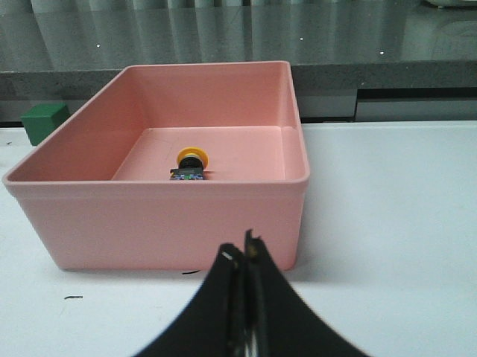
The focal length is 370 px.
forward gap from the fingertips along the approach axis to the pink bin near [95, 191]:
15.9 cm
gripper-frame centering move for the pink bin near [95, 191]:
left by 11.2 cm, down by 4.3 cm
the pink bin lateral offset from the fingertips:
left by 11.2 cm
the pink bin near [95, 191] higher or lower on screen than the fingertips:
higher
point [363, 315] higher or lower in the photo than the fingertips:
lower
